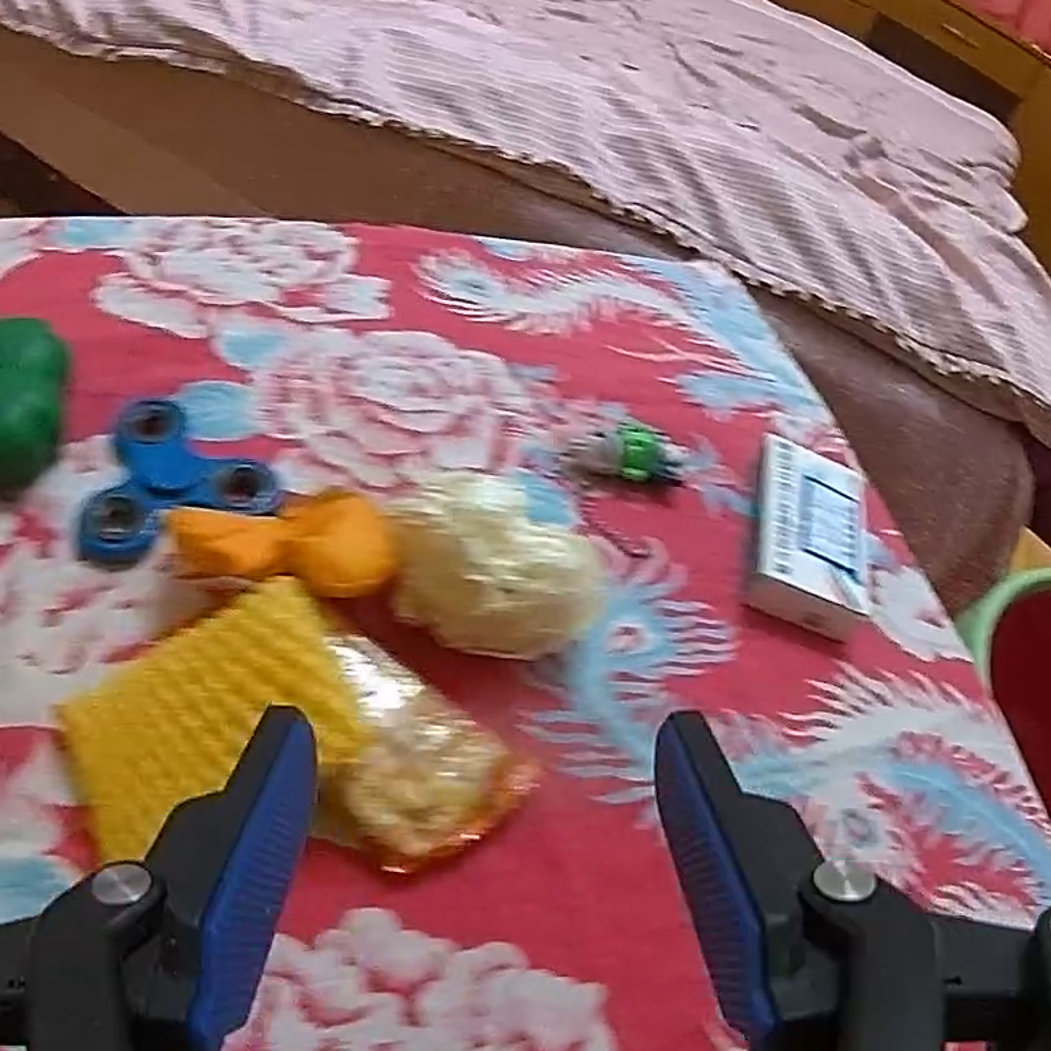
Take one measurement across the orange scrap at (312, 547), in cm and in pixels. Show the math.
Actual size ~ 6.3 cm
Endpoints: (174, 563), (394, 538)
Apparent size = sqrt((394 - 174)**2 + (563 - 538)**2) = 221 px
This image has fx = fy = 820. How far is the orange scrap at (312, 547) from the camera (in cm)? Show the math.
Distance = focal length * actual size / apparent size = 820 * 6.3 / 221 = 23.4 cm
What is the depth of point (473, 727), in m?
0.224
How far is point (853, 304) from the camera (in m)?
0.680
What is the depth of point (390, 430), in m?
0.317
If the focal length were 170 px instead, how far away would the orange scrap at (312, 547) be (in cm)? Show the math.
Distance = focal length * actual size / apparent size = 170 * 6.3 / 221 = 4.8 cm
